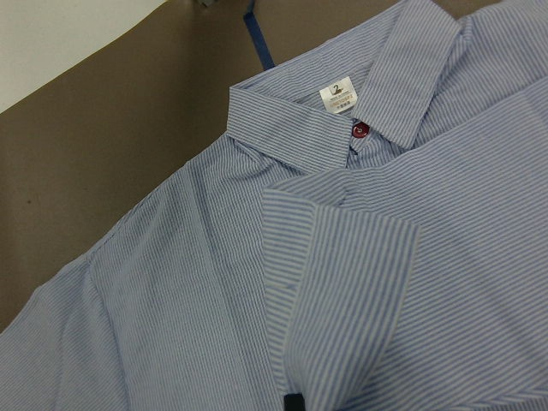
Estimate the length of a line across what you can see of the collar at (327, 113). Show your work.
Actual size ≈ 15.9 cm
Endpoints: (257, 149), (449, 52)
Size in pixels = √((449 - 257)² + (149 - 52)²) = 215 px
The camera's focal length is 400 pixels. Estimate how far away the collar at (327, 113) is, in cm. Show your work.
Depth = focal length × actual size / size in pixels = 400 × 15.9 / 215 = 29.6 cm
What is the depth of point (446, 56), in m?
0.286
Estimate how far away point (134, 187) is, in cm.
36.5
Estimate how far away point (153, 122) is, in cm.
37.0
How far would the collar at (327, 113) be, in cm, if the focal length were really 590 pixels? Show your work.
Depth = focal length × actual size / size in pixels = 590 × 15.9 / 215 = 43.6 cm
